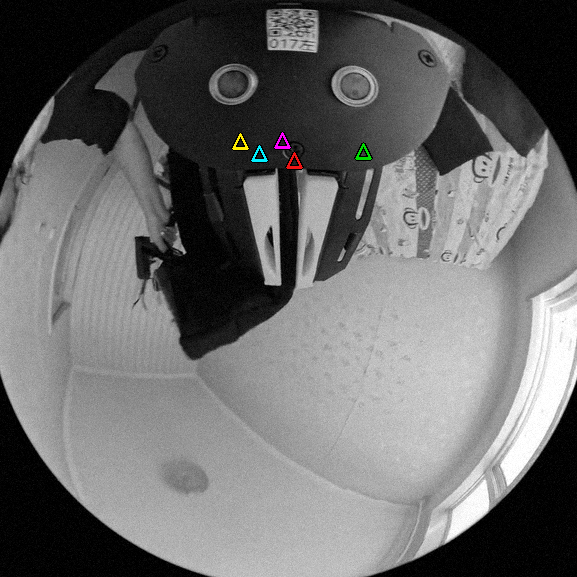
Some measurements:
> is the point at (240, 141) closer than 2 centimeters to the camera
nope
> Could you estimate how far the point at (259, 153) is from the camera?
4.7 centimeters
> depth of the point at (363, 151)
4.4 centimeters
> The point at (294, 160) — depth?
4.9 centimeters
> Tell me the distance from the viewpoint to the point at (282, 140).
4.3 centimeters
